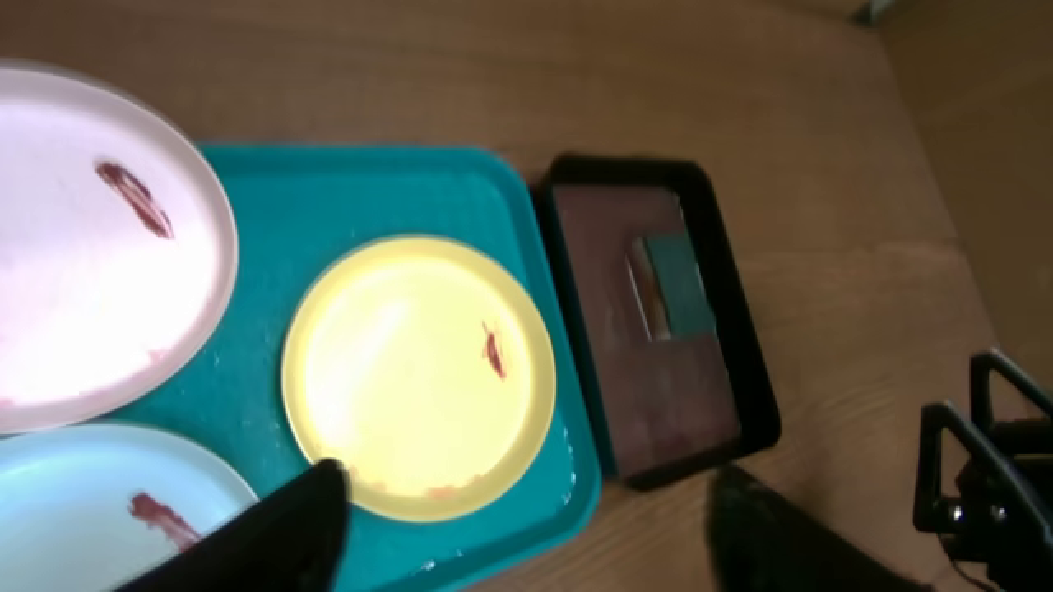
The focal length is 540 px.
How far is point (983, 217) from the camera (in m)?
0.820
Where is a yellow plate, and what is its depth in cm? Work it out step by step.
Location: (418, 377)
Opposite edges: (319, 280), (522, 475)
Apparent span = √((522 − 319)² + (475 − 280)²) = 281 px
True span ≈ 18.7 cm
Distance from the camera = focal length × true span ÷ apparent span = 540 × 18.7 ÷ 281 = 35.9 cm
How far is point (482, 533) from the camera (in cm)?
36.1
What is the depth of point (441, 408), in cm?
36.9
